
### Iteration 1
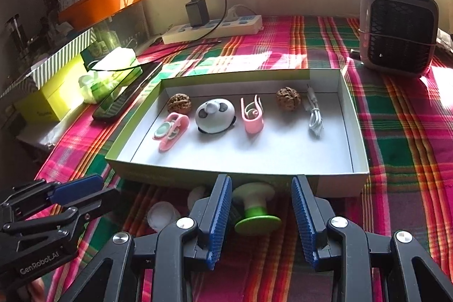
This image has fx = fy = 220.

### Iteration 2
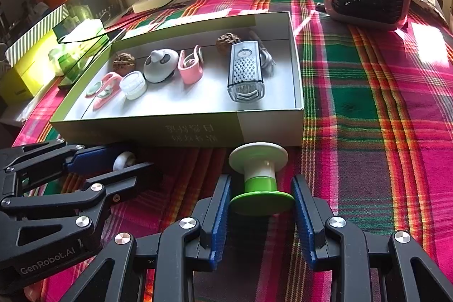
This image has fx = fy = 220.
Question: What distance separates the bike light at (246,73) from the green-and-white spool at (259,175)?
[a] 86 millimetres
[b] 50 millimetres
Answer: a

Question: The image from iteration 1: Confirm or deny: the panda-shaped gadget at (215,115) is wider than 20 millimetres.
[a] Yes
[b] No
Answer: a

